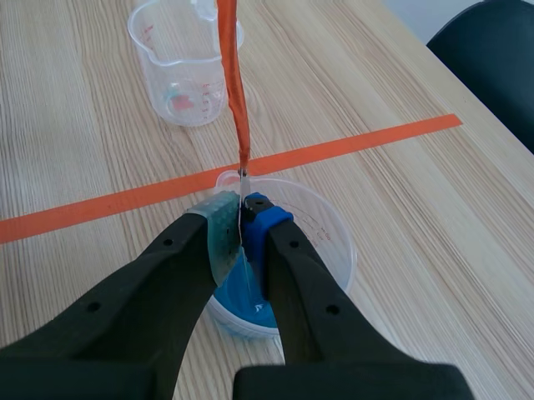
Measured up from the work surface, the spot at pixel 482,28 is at 3 centimetres.
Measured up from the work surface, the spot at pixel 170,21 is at 7 centimetres.
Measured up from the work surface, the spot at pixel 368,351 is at 20 centimetres.
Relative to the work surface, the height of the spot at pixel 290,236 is 17 centimetres.
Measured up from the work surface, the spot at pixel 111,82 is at 0 centimetres.
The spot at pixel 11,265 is 0 centimetres above the work surface.
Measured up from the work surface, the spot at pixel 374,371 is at 21 centimetres.
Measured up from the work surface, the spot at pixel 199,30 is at 6 centimetres.
